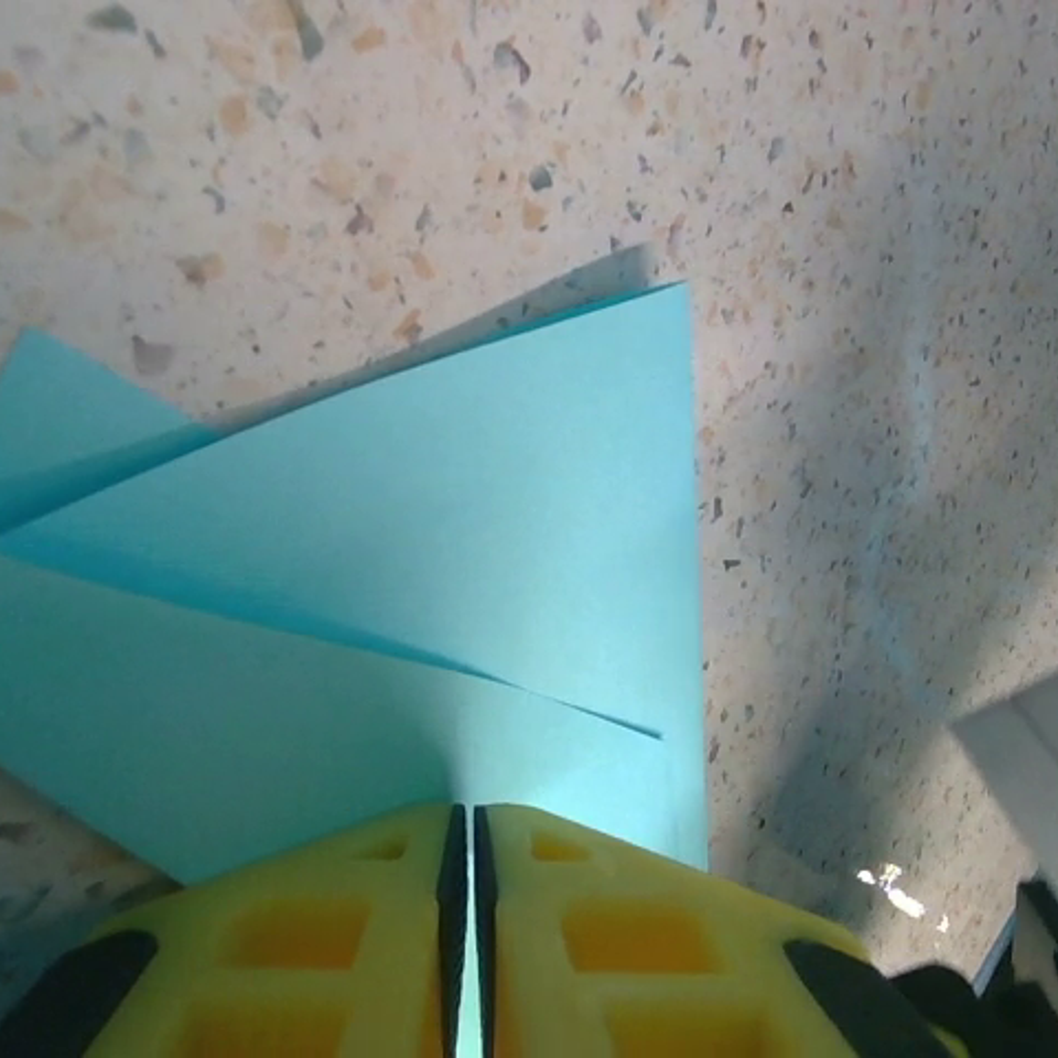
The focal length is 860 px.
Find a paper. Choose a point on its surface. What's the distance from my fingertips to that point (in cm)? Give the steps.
Where the fingertips would meet: pixel (467, 843), depth ≈ 9.3 cm
Paper: pixel (208, 739), depth ≈ 7.1 cm
Forward = object depth − fingertip depth = 7.1 − 9.3 = -2.2 cm
Right of the fingertips ≈ -2.2 cm
Down from the fingertips ≈ -1.7 cm
Straight-line distance = √(forward² + right² + down²) = √((-2.2)² + (-2.2)² + (-1.7)²) = 3.5 cm
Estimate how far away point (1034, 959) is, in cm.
15.4
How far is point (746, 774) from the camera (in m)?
0.140
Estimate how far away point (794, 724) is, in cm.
14.8
